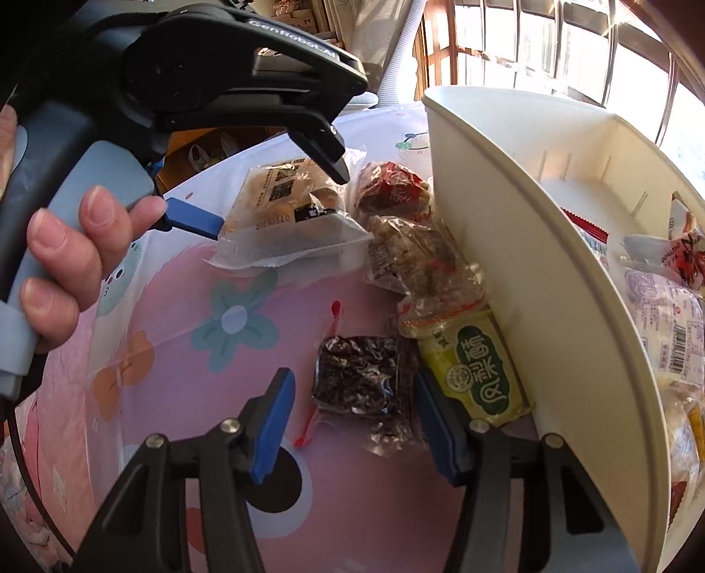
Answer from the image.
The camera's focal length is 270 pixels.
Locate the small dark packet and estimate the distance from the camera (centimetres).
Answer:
(x=358, y=374), 12.2 cm
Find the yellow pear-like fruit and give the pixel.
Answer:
Not in the image
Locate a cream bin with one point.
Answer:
(x=550, y=308)
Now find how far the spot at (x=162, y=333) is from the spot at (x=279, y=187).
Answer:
14.8 cm
